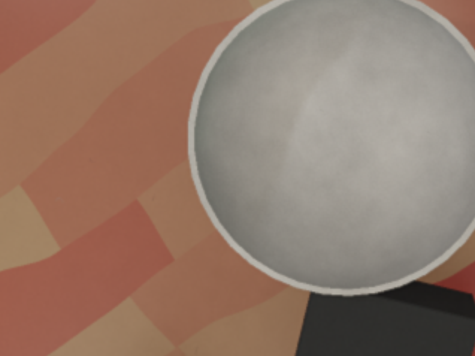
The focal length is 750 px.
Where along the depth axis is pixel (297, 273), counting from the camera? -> 0.368 m
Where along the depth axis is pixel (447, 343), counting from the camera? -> 0.375 m
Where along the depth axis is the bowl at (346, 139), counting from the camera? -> 0.397 m
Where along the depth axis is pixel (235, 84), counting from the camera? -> 0.376 m
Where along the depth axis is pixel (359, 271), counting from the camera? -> 0.371 m
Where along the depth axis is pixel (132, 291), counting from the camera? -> 0.441 m
